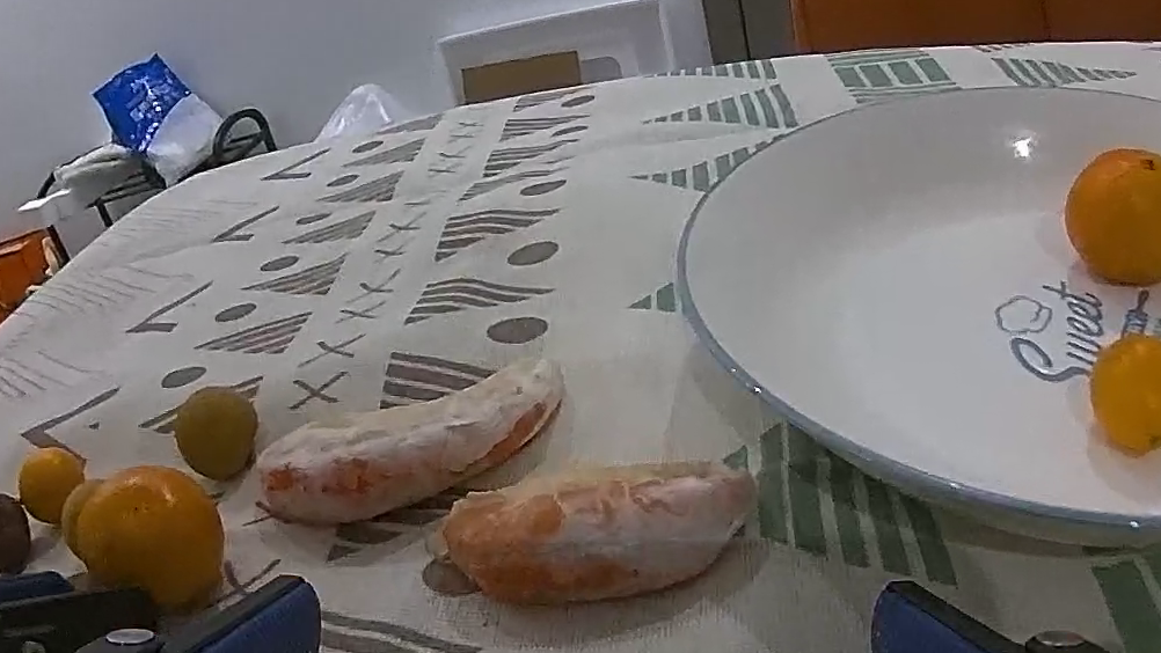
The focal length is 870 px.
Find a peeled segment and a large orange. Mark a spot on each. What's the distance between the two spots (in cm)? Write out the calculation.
Peeled segment: at (357, 468), depth ≈ 20.8 cm
Large orange: at (151, 530), depth ≈ 19.1 cm
Offset across the image ≈ 5.3 cm
Depth offset = 20.8 - 19.1 = 1.7 cm
Total distance = √(offset across the image² + depth offset²) = √(5.3² + 1.7²) = 5.6 cm
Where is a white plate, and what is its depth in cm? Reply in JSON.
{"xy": [885, 274], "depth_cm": 24.7}
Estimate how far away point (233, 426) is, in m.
0.245
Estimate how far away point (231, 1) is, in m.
1.673
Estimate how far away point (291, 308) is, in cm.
32.3
